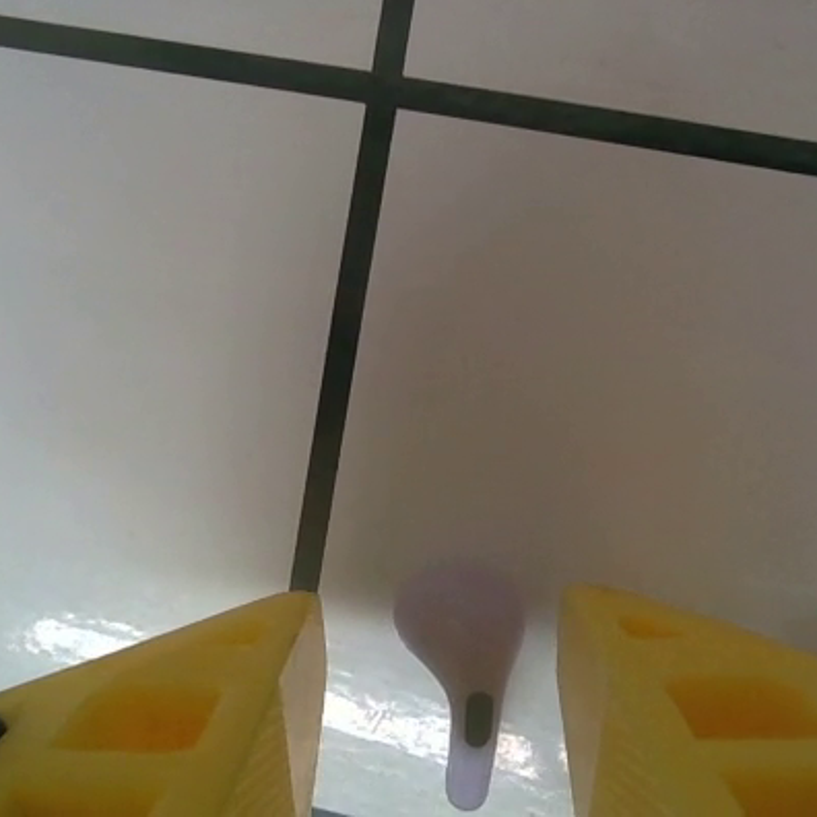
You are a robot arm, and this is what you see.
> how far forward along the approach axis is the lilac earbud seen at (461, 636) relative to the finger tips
1.0 centimetres
